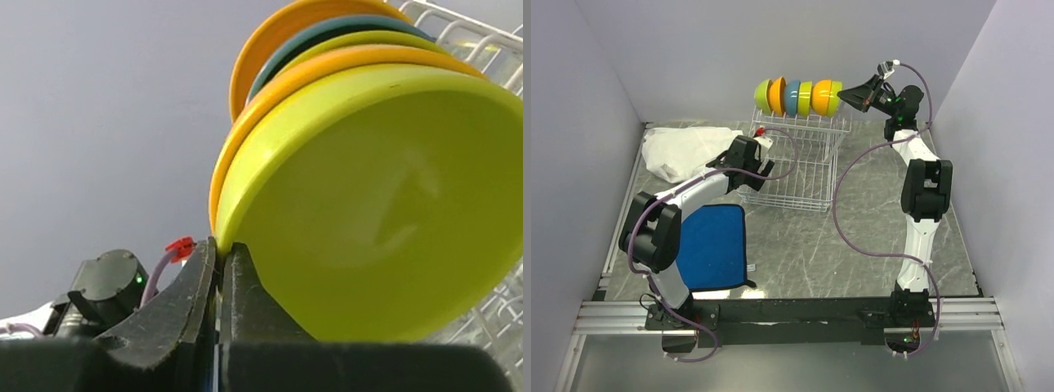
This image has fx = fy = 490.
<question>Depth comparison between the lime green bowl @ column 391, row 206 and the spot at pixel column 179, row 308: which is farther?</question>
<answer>the lime green bowl @ column 391, row 206</answer>
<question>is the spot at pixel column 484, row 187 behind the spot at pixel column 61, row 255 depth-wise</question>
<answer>no</answer>
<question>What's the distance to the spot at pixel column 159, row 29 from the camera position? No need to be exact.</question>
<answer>about 0.81 m</answer>
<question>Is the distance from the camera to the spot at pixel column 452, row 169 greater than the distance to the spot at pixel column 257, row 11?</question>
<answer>no</answer>
